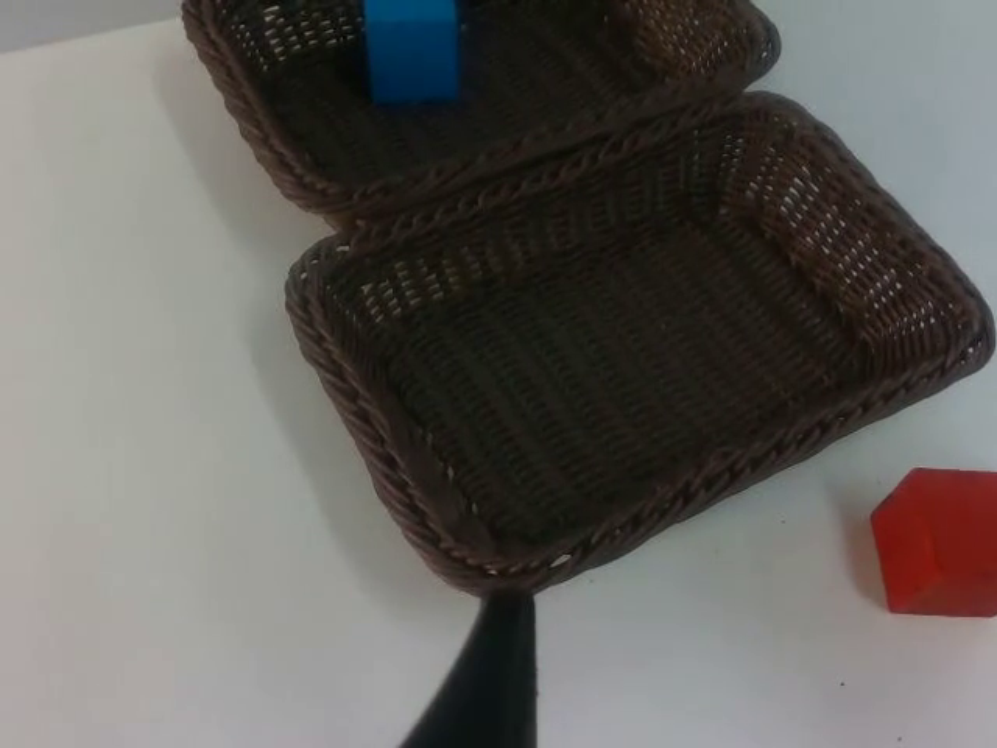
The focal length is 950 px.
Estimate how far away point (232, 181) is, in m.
0.54
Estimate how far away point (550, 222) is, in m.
0.49
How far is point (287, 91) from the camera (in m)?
0.56
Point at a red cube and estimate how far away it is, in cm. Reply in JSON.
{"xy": [937, 522], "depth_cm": 40.5}
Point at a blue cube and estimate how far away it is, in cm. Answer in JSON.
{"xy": [413, 63], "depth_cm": 53.7}
